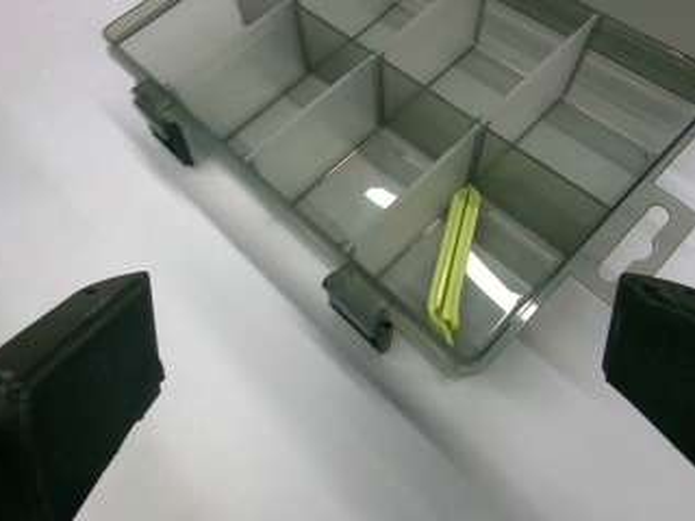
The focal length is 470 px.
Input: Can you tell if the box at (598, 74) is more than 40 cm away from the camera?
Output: No.
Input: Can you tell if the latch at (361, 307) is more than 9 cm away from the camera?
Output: Yes.
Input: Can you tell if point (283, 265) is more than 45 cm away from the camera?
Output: No.
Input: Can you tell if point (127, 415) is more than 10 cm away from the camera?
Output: No.
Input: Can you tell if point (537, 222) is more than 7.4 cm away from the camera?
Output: Yes.
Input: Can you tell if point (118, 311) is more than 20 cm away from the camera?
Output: No.
